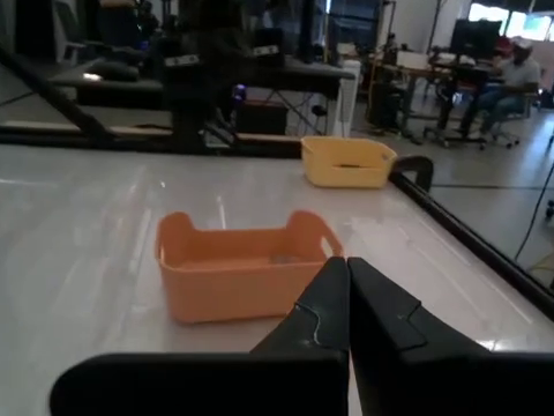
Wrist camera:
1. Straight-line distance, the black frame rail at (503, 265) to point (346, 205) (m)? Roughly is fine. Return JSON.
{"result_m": 0.2}
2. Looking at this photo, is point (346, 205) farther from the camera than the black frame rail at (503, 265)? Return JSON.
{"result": true}
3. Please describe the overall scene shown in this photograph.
The photograph shows a glossy white work surface bordered by black rails, with an orange plastic basket near the middle and a yellow one towards the back. Dark gripper fingers extend into the view from the bottom edge. Behind the surface is a cluttered indoor workspace with desks, chairs, equipment and a person seated at the right.
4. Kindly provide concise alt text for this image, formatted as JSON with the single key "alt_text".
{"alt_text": "A dark gripper in front of two plastic baskets, one orange and one yellow, on a white table in a busy workspace."}
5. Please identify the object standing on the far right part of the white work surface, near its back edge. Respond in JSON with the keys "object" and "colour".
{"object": "plastic basket", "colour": "yellow"}
